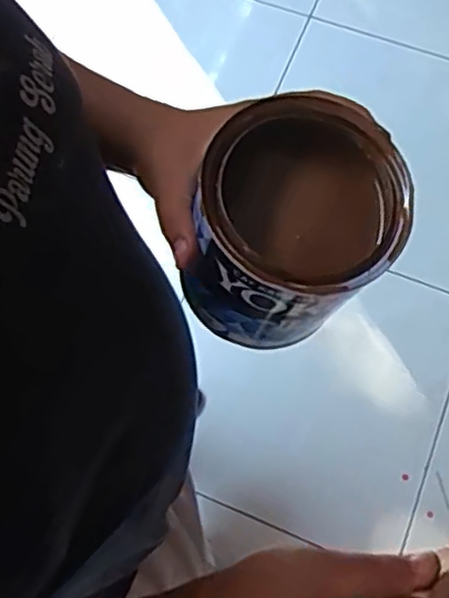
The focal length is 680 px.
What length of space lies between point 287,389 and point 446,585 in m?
1.304

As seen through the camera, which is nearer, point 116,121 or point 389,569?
point 389,569

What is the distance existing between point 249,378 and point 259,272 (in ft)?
4.523

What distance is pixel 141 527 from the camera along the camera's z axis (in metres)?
0.472

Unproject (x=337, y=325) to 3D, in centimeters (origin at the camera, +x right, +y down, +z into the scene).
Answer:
(25.7, 5.9, 156.6)

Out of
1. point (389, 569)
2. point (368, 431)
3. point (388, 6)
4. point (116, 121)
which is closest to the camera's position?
point (389, 569)

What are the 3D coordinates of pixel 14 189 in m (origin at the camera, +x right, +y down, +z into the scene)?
(-0.088, -0.046, 0.281)

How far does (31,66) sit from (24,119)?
0.027 m

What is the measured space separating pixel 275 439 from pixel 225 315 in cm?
126.3

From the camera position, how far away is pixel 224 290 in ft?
1.159

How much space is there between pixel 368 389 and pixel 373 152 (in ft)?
4.122

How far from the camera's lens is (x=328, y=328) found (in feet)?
5.117

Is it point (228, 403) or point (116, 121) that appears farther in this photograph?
point (228, 403)

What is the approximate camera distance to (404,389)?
1500mm

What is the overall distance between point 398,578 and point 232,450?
1.303m

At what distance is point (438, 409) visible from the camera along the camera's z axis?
57.39 inches

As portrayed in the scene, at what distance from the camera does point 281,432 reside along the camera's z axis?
63.11 inches

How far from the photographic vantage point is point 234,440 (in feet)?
5.343

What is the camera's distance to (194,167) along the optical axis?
35.7 centimetres

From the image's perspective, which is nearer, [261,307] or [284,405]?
[261,307]

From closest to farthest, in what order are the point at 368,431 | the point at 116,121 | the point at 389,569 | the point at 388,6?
1. the point at 389,569
2. the point at 116,121
3. the point at 368,431
4. the point at 388,6

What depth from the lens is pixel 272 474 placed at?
1.571m

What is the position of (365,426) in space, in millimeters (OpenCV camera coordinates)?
(312, 283, 1536)
